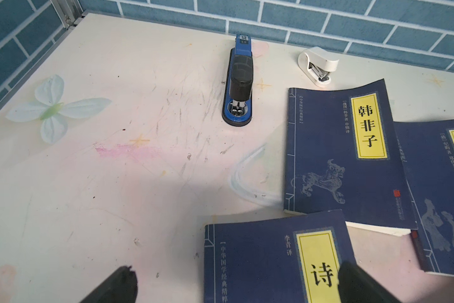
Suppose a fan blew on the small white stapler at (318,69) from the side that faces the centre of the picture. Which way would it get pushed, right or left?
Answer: right
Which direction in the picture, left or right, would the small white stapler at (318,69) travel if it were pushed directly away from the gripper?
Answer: right
